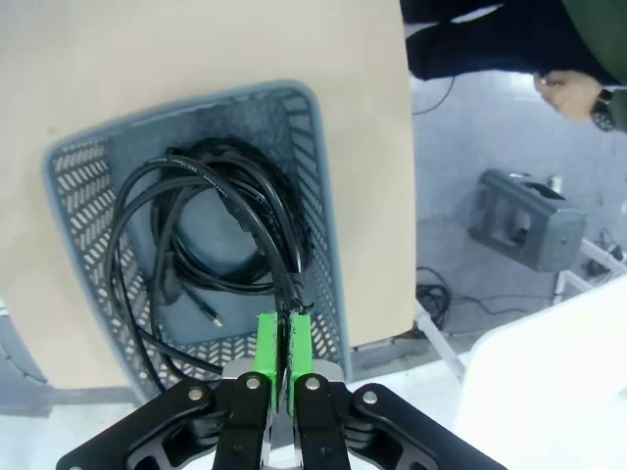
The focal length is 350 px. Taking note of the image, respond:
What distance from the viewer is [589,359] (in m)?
0.662

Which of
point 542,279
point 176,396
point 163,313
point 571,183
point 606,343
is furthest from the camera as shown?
point 542,279

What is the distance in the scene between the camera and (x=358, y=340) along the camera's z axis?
49.2 cm

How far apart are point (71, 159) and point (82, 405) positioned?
1.772 meters

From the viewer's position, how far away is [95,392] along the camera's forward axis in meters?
1.446

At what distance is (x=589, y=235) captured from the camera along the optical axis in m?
1.628

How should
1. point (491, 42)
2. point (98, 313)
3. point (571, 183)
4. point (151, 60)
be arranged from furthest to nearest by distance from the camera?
1. point (571, 183)
2. point (491, 42)
3. point (151, 60)
4. point (98, 313)

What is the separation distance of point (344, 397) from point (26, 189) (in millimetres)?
436

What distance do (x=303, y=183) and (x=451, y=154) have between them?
114.3cm

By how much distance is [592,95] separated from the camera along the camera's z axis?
395mm

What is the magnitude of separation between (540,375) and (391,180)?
584mm

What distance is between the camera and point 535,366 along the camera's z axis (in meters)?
0.612

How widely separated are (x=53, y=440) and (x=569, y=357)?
2094 millimetres

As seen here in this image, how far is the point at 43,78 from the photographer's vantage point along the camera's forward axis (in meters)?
0.285

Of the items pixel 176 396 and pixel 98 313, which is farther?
pixel 98 313

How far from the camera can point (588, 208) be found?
1550mm

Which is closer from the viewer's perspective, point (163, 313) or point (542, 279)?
point (163, 313)

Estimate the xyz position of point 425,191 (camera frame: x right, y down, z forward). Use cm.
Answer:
(44.2, -20.5, 135.3)

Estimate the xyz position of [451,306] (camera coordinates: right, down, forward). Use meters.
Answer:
(0.659, 0.305, 1.609)

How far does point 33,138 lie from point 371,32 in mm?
400

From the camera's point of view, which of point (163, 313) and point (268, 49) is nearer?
point (268, 49)

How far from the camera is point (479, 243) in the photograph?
1.453 metres

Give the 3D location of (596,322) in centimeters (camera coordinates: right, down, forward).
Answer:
(63.8, 17.9, 61.0)
